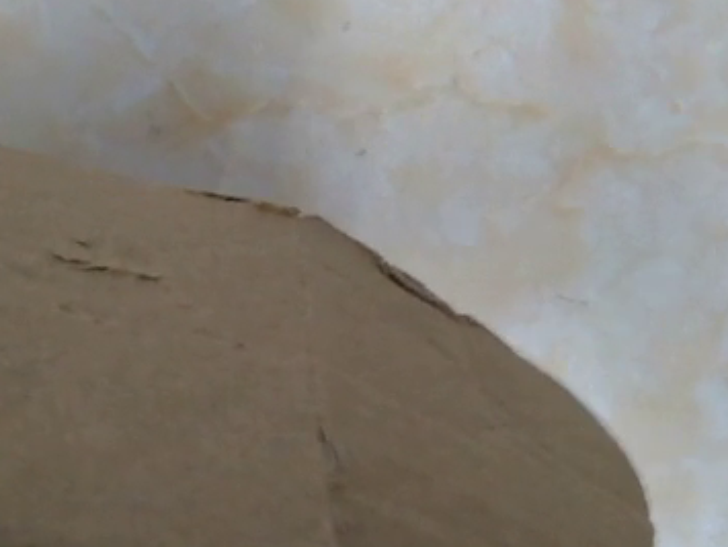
- depth at the spot at 388,97 (meters): 0.337
- depth at the spot at 146,64 (meters): 0.338
- the spot at 624,50 depth (from camera) (meters): 0.337
- camera depth of the spot at 407,23 (meters): 0.337
- depth reading for the spot at 714,511 (meters): 0.337
- camera depth of the spot at 405,199 (meters): 0.337
